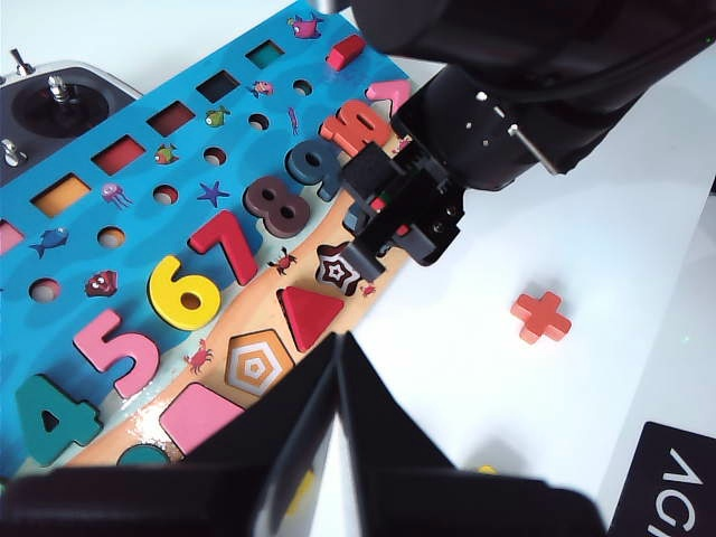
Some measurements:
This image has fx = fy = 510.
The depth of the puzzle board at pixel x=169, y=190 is 305 millimetres.
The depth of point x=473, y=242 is 363 millimetres.
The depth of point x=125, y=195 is 291 millimetres.
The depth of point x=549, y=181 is 403 millimetres.
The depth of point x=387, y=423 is 81 millimetres.
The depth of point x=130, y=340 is 259 millimetres.
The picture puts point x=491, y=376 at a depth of 319 millimetres.
